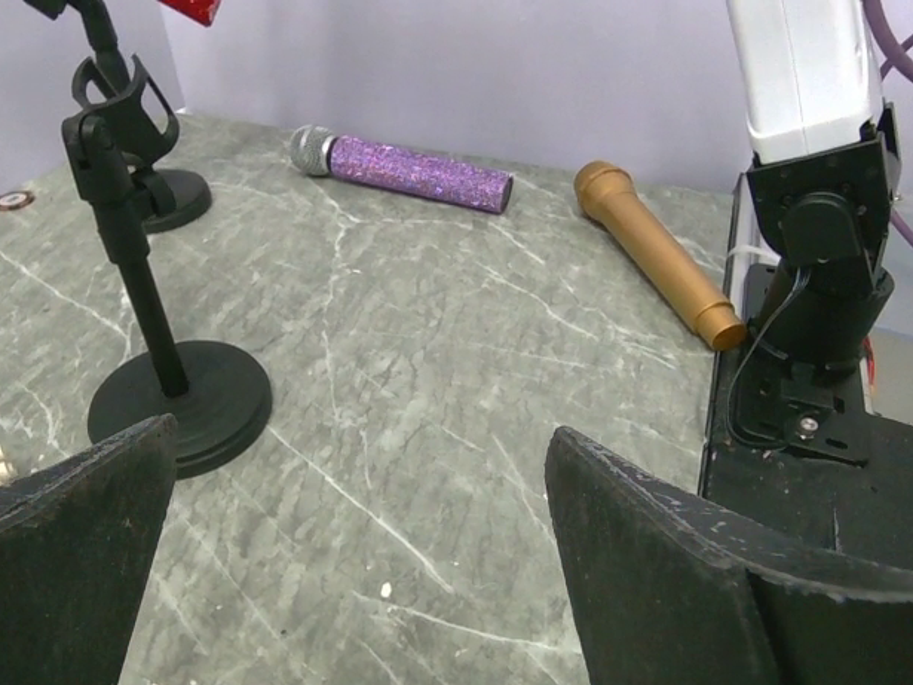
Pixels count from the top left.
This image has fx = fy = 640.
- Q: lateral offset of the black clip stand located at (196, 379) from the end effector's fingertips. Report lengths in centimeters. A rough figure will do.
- 12 cm to the left
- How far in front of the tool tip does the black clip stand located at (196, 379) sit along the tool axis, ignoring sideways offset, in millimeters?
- ~169 mm
